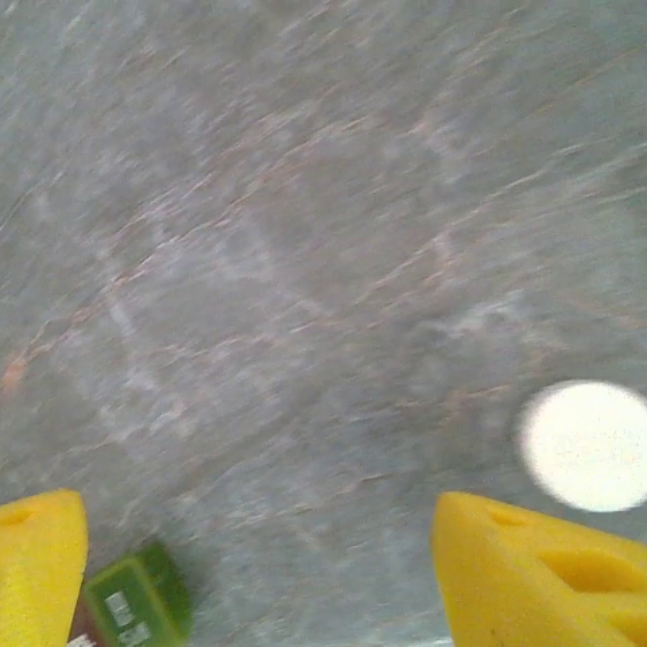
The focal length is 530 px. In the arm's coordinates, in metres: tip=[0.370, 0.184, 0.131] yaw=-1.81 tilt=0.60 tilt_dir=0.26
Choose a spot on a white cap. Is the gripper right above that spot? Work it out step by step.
White cap: pixel (597, 444)
Where the gripper would land: (350, 428)
Gap right in the image: about 0.080 m
Gap up in the image: about 0.000 m
Image right, in the arm's axes = (cos(yaw), sin(yaw)) = (cos(-1.81), sin(-1.81)) = (-0.237, -0.972)
Image up, in the arm's axes = (-sin(yaw), cos(yaw)) = (0.972, -0.237)
Move = gap right * image right + gap up * image up = 0.080 * (-0.237, -0.972) + 0.000 * (0.972, -0.237) = (-0.019, -0.078) m
Goal = tip + move = (0.370, 0.184) + (-0.019, -0.078) = (0.351, 0.106) m
Distance to move = sqrt((-0.019)^2 + (-0.078)^2) = 0.080 m
Lined up (within 0.02 m)? 0.080 >= 0.02, so no
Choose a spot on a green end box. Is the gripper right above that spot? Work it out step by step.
Green end box: pixel (136, 599)
Where the gripper would land: (350, 428)
Gap right in the image: about -0.076 m
Gap up in the image: about -0.064 m
Image right, in the arm's axes = (cos(yaw), sin(yaw)) = (cos(-1.81), sin(-1.81)) = (-0.237, -0.972)
Image up, in the arm's axes = (-sin(yaw), cos(yaw)) = (0.972, -0.237)
Move = gap right * image right + gap up * image up = -0.076 * (-0.237, -0.972) + (-0.064) * (0.972, -0.237) = (-0.044, 0.089) m
Goal = tip + move = (0.370, 0.184) + (-0.044, 0.089) = (0.326, 0.273) m
Distance to move = sqrt((-0.044)^2 + 0.089^2) = 0.099 m
Lined up (within 0.02 m)? 0.099 >= 0.02, so no
